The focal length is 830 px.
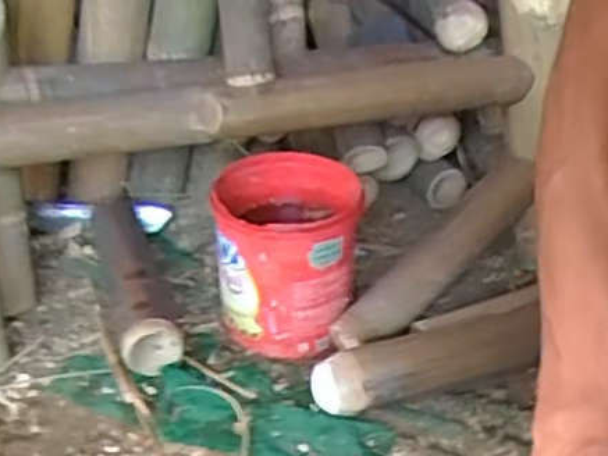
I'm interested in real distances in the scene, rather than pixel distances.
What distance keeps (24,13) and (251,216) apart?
323 mm

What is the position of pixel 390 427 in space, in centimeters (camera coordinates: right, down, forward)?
(7.2, 16.8, 70.2)

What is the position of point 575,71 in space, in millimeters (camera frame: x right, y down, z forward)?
(124, -72, 383)

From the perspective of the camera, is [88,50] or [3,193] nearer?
[3,193]

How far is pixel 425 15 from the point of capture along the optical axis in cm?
91.8

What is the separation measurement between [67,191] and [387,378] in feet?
1.751

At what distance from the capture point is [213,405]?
71.1 cm

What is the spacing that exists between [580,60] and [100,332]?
553mm

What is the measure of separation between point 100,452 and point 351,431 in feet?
0.687

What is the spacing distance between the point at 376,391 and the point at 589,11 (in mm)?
403

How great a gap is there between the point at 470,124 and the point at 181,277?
16.83 inches

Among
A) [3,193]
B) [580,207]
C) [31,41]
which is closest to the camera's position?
[580,207]

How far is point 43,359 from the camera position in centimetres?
77.1

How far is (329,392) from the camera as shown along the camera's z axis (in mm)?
698

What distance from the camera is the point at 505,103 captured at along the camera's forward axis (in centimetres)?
90.1

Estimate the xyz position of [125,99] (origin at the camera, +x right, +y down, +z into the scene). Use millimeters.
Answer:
(-164, -118, 763)

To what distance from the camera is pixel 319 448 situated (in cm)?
68.1

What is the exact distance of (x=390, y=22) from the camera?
40.80 inches

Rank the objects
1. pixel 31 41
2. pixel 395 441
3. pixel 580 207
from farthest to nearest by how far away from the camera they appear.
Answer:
pixel 31 41
pixel 395 441
pixel 580 207

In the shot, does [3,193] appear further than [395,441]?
Yes

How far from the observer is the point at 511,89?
2.924 ft

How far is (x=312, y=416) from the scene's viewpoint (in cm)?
70.3

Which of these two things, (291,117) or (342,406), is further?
(291,117)
